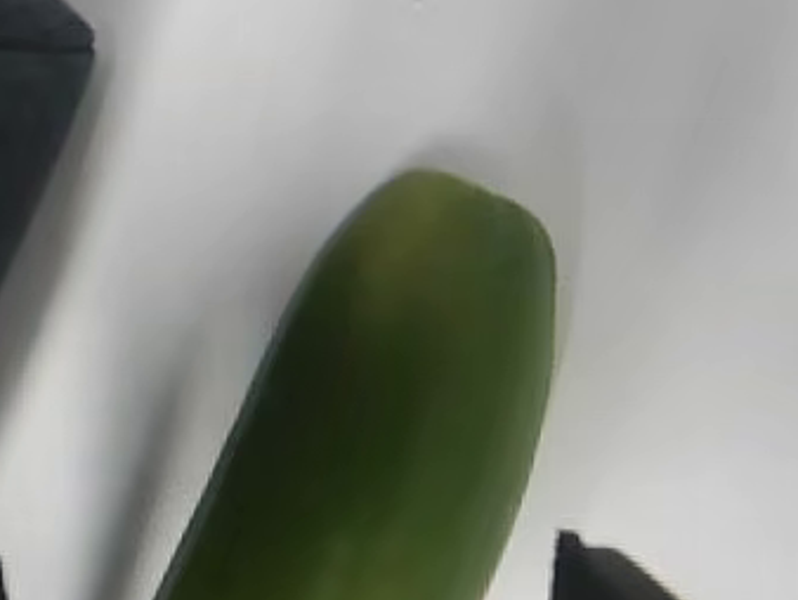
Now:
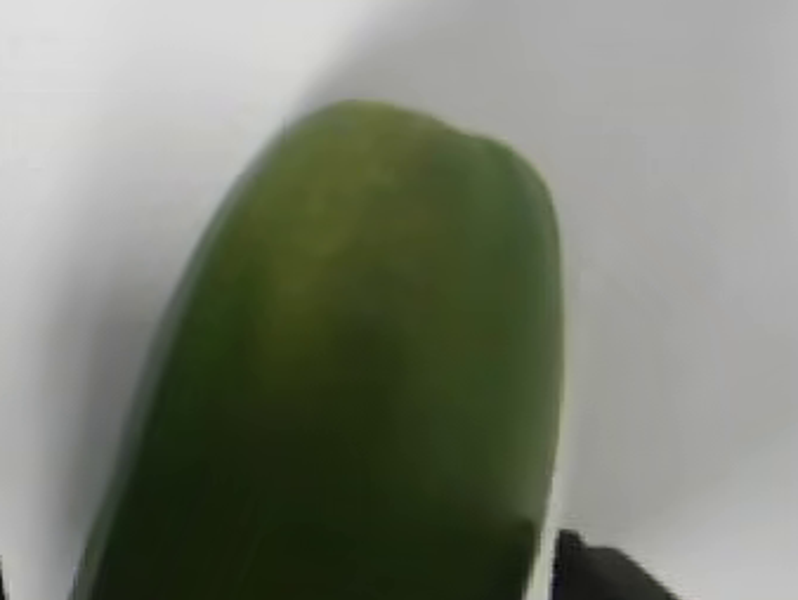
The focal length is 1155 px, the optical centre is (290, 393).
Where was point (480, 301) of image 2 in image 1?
[540, 329]
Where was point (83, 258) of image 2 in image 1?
[260, 273]
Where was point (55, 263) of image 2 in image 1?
[239, 274]
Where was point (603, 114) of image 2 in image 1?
[633, 221]
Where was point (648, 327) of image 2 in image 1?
[646, 368]
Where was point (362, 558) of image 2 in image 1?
[451, 476]
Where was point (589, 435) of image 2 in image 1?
[597, 438]
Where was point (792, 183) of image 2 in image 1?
[754, 283]
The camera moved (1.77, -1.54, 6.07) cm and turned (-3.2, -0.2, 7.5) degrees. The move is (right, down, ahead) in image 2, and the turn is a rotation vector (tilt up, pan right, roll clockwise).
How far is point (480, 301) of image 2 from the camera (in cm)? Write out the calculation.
Match in image 1: (540, 329)
Lens distortion: small
With the camera's turn undone = (540, 329) rotated by (3.2, 0.2, -7.5) degrees = (531, 232)
Disparity in y = 232 - 301 = -69 px
Pixels from centre = 232 - 393 = -161 px
Depth = (focal length · move down - pixels from centre · move ahead) / disparity = (1155 · (-1.54) - (-161) · 6.07) / (-69) = (-1778.7 - (-977.27)) / (-69) = -801.43 / (-69) = 11.6 cm
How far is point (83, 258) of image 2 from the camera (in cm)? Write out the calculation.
Match in image 1: (260, 273)
Lens distortion: small
With the camera's turn undone = (260, 273) rotated by (3.2, 0.2, -7.5) degrees = (244, 212)
Disparity in x = 244 - 83 = 161 px
Pixels from centre = 244 - 290 = -46 px
Depth = (focal length · move right - pixels from centre · move ahead) / disparity = (1155 · 1.77 - (-46) · 6.07) / 161 = (2044.35 - (-279.22)) / 161 = 2323.57 / 161 = 14.4 cm
